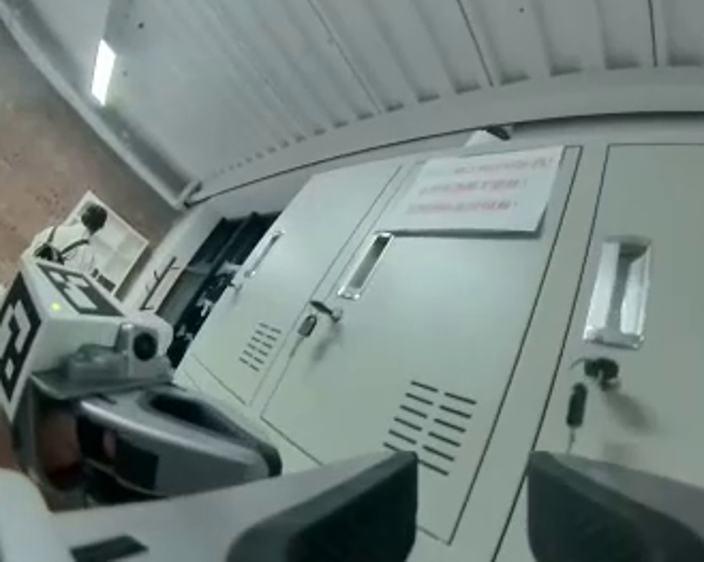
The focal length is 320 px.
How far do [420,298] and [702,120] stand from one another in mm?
1266

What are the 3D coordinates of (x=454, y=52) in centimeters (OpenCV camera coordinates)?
(39.6, -106.6, 127.0)

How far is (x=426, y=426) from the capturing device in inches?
9.26

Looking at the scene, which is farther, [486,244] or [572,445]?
[486,244]

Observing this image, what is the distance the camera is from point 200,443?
145 mm

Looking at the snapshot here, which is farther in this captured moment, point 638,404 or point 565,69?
point 565,69

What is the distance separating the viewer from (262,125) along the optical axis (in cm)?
264.9

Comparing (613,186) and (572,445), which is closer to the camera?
(572,445)

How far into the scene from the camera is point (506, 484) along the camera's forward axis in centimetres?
17.1

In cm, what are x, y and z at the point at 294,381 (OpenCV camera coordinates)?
(-6.8, 11.1, 37.0)

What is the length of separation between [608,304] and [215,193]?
13.715ft

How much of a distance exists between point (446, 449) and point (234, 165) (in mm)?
3873

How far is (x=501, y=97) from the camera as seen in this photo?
1215mm

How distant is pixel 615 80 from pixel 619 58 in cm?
11.7

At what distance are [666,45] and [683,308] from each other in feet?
4.42

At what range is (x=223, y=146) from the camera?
3321 millimetres

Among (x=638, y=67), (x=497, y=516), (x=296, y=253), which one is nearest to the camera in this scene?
(x=497, y=516)

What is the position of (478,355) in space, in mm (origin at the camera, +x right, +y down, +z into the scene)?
(99, 61, 241)

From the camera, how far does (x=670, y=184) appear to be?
19.9cm

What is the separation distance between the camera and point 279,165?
268.4 centimetres

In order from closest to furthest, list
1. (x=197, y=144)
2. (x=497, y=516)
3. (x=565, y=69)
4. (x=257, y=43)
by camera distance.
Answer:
(x=497, y=516), (x=565, y=69), (x=257, y=43), (x=197, y=144)

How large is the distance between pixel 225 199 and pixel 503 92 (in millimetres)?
3205

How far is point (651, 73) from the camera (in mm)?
736
